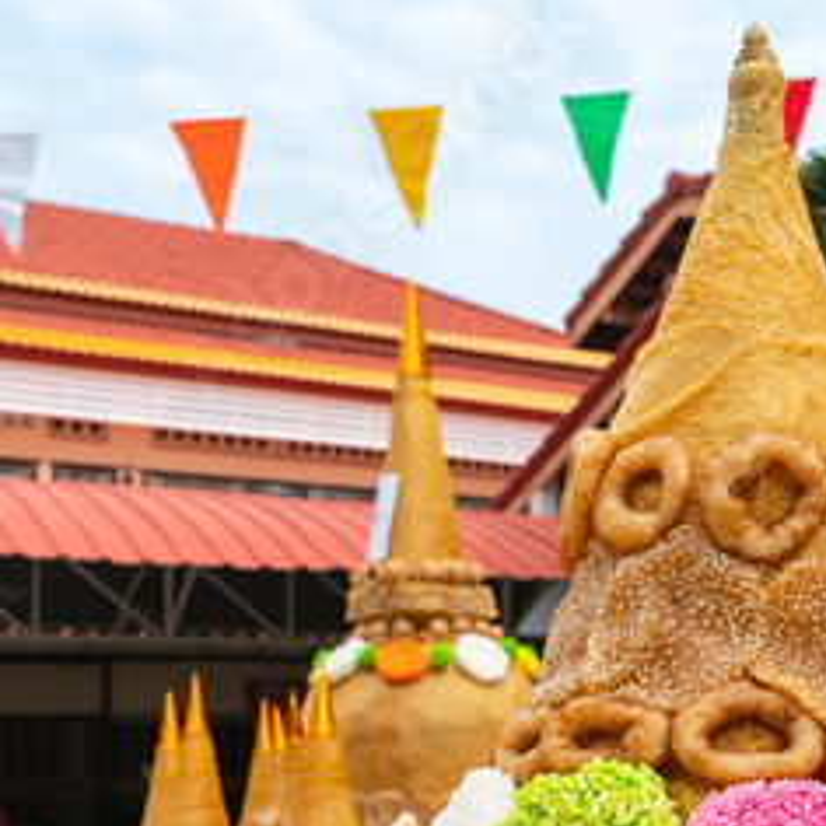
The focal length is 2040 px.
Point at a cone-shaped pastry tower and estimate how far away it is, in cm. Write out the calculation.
Position in the image: (750, 533)
Opposite edges: (750, 29), (764, 778)
Apparent size = √((764 - 750)² + (778 - 29)²) = 749 px
Actual size ≈ 44.9 cm
Depth = focal length × actual size / apparent size = 2040 × 44.9 / 749 = 122.3 cm
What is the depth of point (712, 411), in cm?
123.9
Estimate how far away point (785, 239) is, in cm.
127.1
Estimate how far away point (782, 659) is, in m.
1.21
